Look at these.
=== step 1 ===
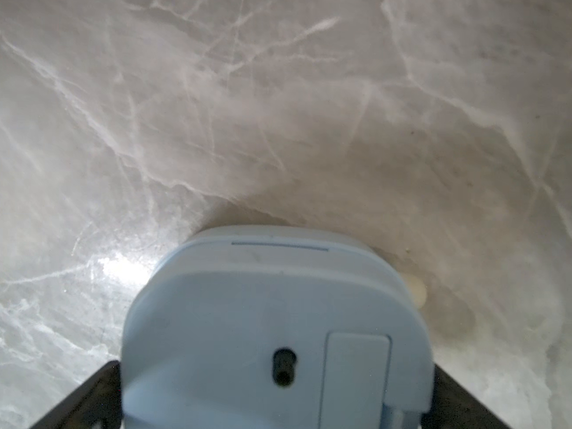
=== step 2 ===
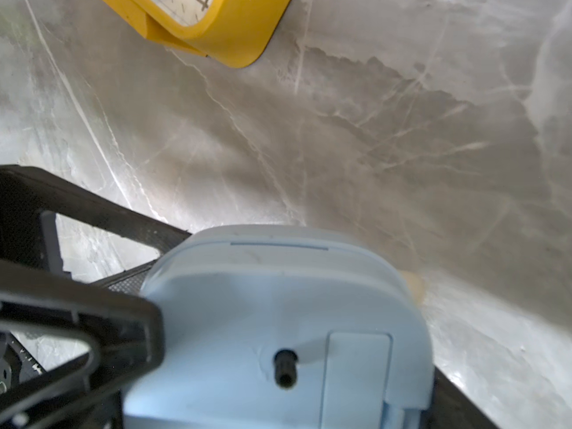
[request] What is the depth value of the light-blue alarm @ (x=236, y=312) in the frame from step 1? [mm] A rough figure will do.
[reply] 78 mm
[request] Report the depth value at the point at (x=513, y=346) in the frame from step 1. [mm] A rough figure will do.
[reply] 124 mm
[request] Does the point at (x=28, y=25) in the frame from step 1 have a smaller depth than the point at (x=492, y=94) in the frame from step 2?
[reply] Yes
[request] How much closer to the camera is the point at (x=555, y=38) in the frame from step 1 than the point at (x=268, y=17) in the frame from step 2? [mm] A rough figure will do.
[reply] 36 mm
